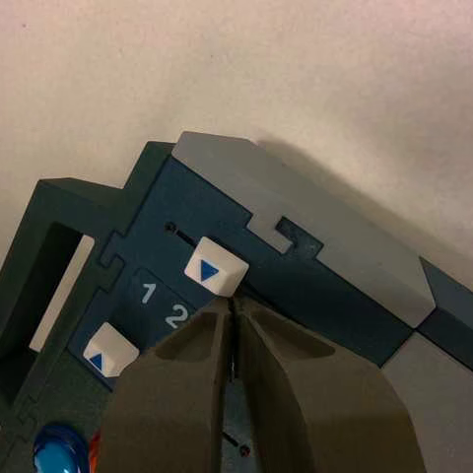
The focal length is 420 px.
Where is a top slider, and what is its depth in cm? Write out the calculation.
Location: (216, 265)
Endpoints: (192, 254), (239, 283)
Size in pixels = sqrt((239 - 192)**2 + (283 - 254)**2) = 55 px
Real size ~ 1.9 cm
Depth = focal length * real size / size in pixels = 420 * 1.9 / 55 = 14.5 cm
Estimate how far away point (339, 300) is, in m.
0.135
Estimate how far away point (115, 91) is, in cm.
25.2
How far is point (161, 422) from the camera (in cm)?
7.0
